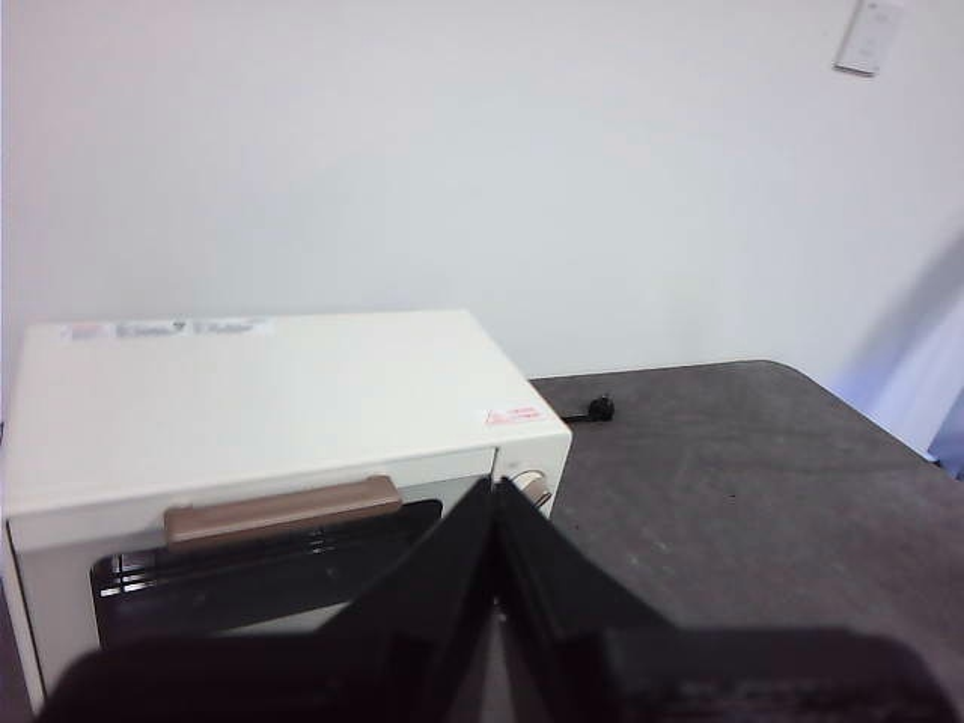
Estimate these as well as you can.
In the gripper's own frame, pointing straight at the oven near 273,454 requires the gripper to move down.
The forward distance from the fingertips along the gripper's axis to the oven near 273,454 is 273 millimeters.
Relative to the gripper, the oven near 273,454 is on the left.
